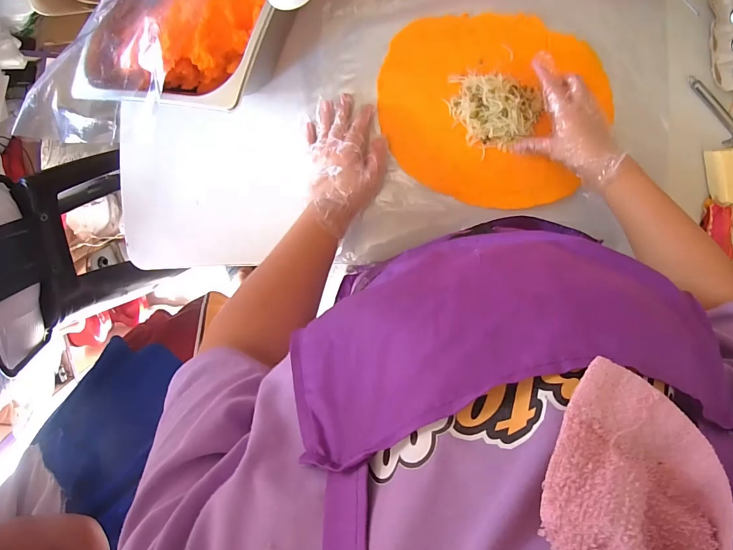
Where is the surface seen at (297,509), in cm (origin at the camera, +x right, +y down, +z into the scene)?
(-3.2, 9.2, 14.2)

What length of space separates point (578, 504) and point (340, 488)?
9.3 cm

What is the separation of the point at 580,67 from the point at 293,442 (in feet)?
1.671

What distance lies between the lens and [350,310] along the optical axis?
219 mm

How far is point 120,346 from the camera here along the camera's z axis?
0.602 m

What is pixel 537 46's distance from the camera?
41.5 cm

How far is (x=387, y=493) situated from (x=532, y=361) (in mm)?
72

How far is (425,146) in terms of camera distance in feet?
1.547

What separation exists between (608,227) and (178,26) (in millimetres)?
563

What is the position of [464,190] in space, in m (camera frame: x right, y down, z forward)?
(0.116, -0.105, 0.477)

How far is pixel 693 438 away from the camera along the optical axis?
0.094 m

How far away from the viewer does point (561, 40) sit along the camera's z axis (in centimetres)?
40.8

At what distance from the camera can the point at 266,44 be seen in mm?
445

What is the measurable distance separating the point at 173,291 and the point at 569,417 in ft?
4.876

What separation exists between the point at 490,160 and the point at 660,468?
0.419 m

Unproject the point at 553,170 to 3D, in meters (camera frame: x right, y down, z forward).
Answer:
(0.224, -0.135, 0.450)

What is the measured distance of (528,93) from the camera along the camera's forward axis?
0.423 meters

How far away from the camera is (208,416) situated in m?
0.219
